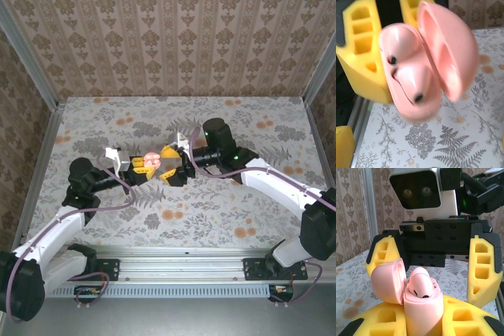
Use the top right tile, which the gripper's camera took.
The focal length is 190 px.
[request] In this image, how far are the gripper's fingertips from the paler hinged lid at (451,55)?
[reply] 1.8 inches
